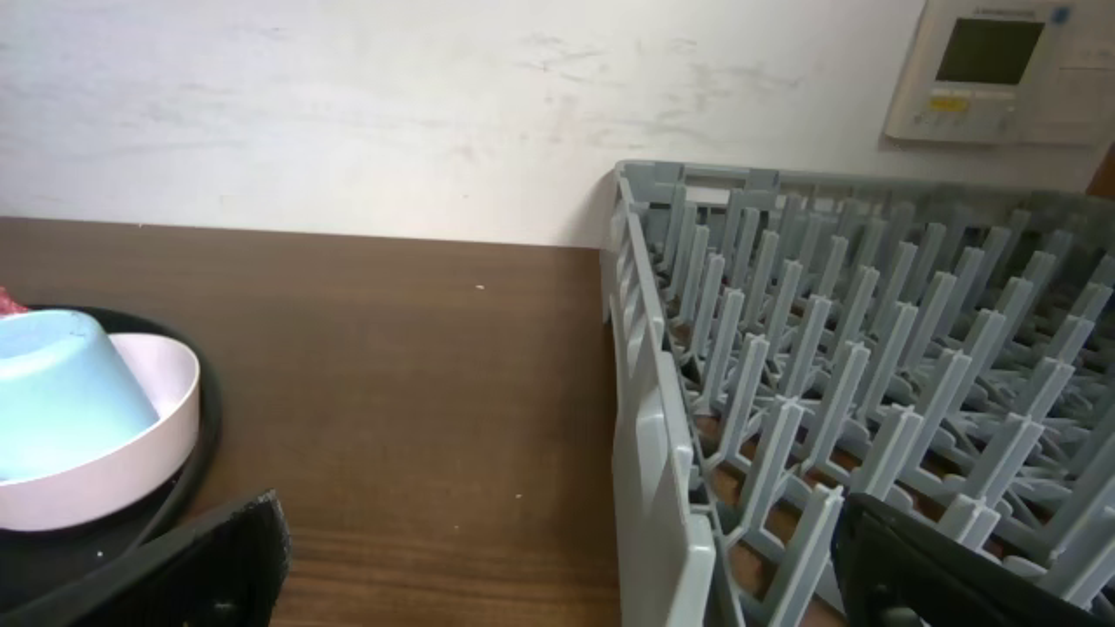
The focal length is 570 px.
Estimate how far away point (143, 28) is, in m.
0.52
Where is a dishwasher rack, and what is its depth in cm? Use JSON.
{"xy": [814, 314], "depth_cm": 36.3}
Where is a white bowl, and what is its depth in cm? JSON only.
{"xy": [53, 502], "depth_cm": 25.9}
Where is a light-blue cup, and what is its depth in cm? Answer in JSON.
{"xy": [75, 406], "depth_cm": 26.5}
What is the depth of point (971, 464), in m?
0.34
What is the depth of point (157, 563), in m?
0.07
